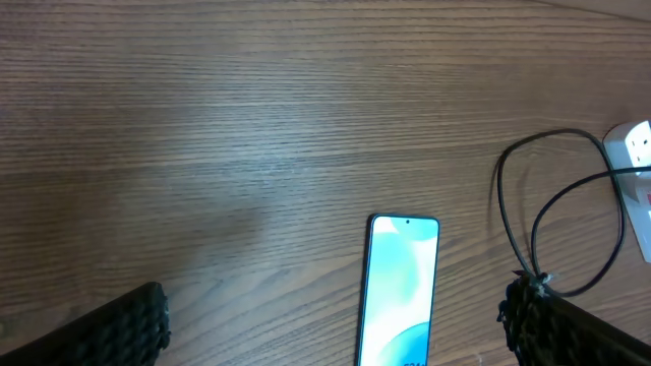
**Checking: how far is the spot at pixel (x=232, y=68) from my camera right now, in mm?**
Depth: 255 millimeters.

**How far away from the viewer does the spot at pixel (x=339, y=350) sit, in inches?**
Approximately 11.6 inches.

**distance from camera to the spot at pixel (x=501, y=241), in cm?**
The depth is 36.4 centimeters.

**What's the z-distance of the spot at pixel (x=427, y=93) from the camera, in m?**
Close to 0.322 meters.

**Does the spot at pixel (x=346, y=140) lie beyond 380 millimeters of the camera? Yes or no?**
No

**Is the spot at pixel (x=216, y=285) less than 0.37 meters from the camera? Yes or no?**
Yes

